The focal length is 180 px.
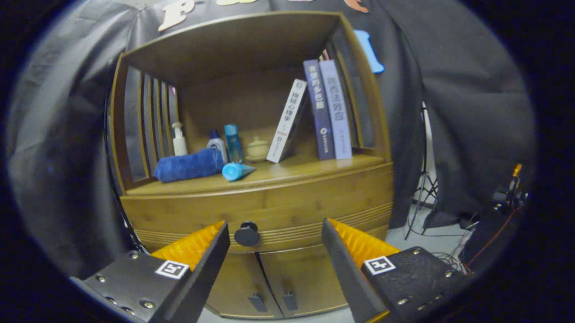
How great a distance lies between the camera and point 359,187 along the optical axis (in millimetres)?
289

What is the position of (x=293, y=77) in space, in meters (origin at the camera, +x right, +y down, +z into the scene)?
(0.027, -0.354, 0.604)

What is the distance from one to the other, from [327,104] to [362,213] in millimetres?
265

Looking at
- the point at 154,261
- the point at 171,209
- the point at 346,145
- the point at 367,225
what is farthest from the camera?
the point at 346,145

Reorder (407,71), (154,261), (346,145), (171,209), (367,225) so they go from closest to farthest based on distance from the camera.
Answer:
1. (154,261)
2. (171,209)
3. (367,225)
4. (346,145)
5. (407,71)

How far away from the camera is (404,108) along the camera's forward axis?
0.722m

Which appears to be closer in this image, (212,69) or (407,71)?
(212,69)

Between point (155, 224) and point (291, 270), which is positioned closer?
point (155, 224)

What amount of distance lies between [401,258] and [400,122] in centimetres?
86.2

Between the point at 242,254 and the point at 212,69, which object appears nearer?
the point at 242,254

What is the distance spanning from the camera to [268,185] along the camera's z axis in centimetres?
28.6

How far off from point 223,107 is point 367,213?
0.587m

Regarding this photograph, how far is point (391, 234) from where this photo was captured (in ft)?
2.969

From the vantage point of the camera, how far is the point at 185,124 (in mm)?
589

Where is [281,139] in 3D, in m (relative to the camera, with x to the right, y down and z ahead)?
(-0.014, -0.065, 0.458)

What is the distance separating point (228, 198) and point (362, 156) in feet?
0.933

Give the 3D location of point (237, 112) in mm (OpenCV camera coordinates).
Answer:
(-178, -199, 604)

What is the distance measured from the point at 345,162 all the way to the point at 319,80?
217mm

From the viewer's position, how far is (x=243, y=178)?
12.68 inches

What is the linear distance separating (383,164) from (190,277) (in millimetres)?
328

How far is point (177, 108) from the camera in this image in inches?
21.92

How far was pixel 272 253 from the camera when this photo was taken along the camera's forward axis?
295mm

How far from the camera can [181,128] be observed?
1.933 ft
